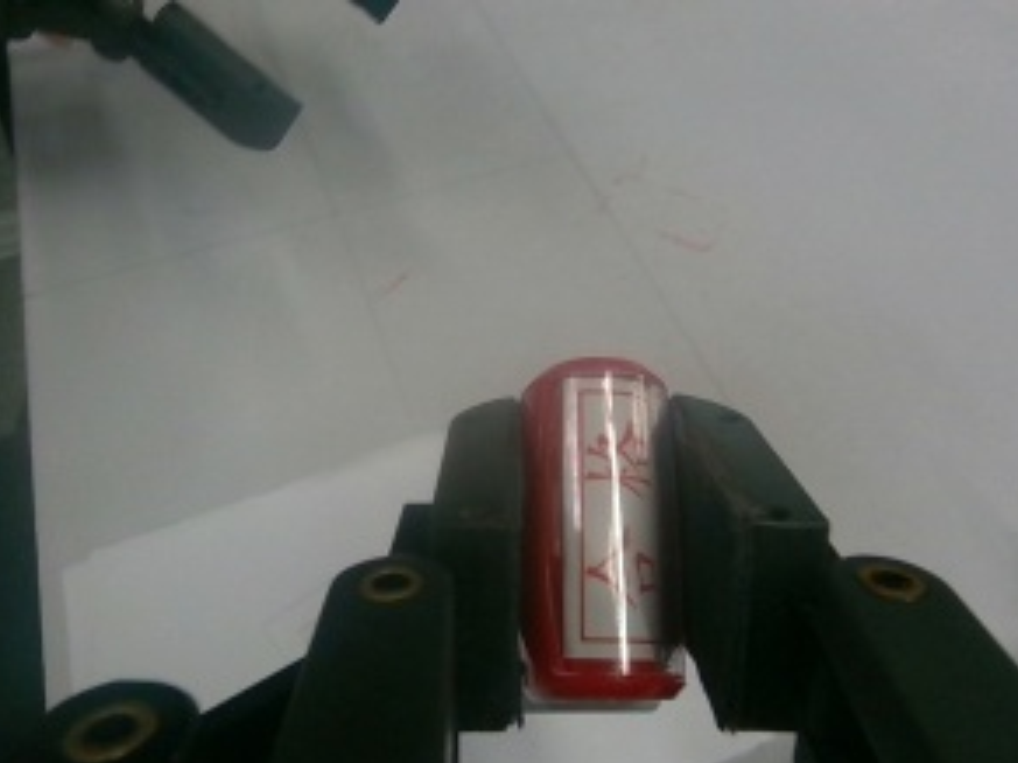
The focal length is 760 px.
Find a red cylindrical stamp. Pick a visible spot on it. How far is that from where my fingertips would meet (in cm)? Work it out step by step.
Where the fingertips would meet: pixel (587, 463), depth ≈ 11.2 cm
Red cylindrical stamp: pixel (596, 547), depth ≈ 9.1 cm
Ahead = object depth - fingertip depth = 9.1 - 11.2 = -2.1 cm
Right of the fingertips ≈ -0.1 cm
Down from the fingertips ≈ 0.9 cm
Straight-line distance = sqrt(ahead^2 + right^2 + down^2) = sqrt((-2.1)^2 + (-0.1)^2 + 0.9^2) = 2.3 cm
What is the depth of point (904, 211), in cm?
27.5
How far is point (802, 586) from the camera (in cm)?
7.5
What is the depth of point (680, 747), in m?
0.177
